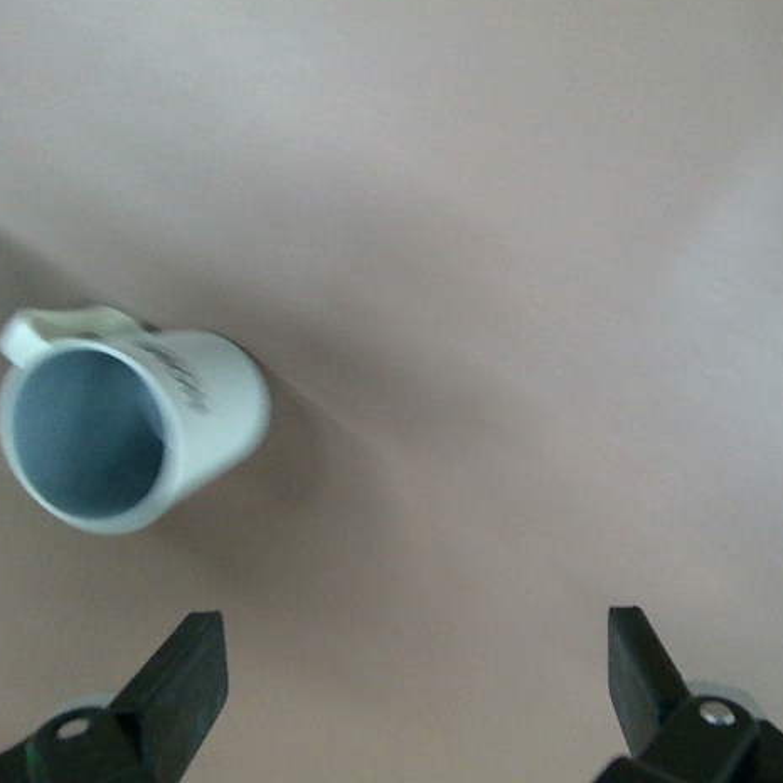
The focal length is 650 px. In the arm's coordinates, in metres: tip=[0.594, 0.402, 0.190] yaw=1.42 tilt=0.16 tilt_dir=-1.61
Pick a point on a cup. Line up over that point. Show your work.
Cup: at (123, 416)
Spot straight below the gripper: (492, 448)
Gap right in the picture ≈ -0.183 m
Gap up in the picture ≈ 0.022 m
Picture right, in the arm's axes = (cos(yaw), sin(yaw)) = (cos(1.42), sin(1.42)) = (0.150, 0.989)
Picture up, in the arm's axes = (-sin(yaw), cos(yaw)) = (-0.989, 0.150)
Move = gap right * picture right + gap up * picture up = -0.183 * (0.150, 0.989) + 0.022 * (-0.989, 0.150) = (-0.049, -0.178) m
Target = tip + move = (0.594, 0.402) + (-0.049, -0.178) = (0.545, 0.224) m
Length of the move = sqrt((-0.049)^2 + (-0.178)^2) = 0.185 m
Lined up before the move (within 0.02 m)? 0.185 >= 0.02, so no
